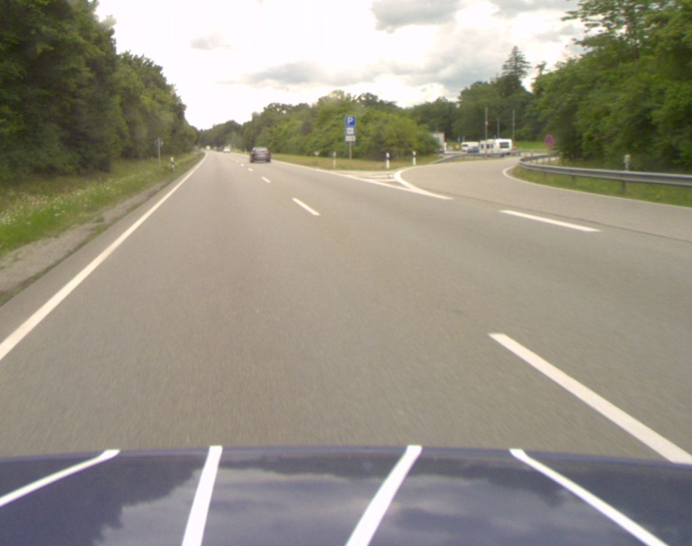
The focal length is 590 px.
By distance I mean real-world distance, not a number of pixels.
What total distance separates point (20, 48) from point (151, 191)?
721 cm

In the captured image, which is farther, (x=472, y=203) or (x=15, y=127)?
(x=15, y=127)

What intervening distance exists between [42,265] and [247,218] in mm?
5498

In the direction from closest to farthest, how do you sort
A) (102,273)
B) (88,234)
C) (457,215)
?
(102,273) < (88,234) < (457,215)

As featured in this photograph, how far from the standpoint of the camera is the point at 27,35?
673 inches

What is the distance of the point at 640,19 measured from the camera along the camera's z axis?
2896 cm

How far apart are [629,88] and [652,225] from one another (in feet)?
63.4

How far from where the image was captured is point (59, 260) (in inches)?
336

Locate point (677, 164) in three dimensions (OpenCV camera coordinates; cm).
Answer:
(1143, -414, 2386)

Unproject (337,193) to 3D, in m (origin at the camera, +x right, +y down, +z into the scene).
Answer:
(-0.43, -2.64, 19.61)

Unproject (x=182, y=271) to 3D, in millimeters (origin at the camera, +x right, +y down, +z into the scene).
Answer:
(-2259, 1, 7808)

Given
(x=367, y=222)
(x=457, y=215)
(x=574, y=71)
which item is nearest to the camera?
(x=367, y=222)

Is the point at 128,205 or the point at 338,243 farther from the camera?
the point at 128,205

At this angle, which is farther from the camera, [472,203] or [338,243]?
[472,203]

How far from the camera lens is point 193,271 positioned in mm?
7789

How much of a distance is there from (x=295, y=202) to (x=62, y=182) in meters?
12.4

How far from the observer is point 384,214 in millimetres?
13758

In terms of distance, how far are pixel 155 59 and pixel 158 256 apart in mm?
58955

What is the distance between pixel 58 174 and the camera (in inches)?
870

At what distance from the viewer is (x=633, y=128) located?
1002 inches

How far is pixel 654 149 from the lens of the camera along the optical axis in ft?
83.1

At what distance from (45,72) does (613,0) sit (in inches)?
1070

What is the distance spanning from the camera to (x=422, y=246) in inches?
383
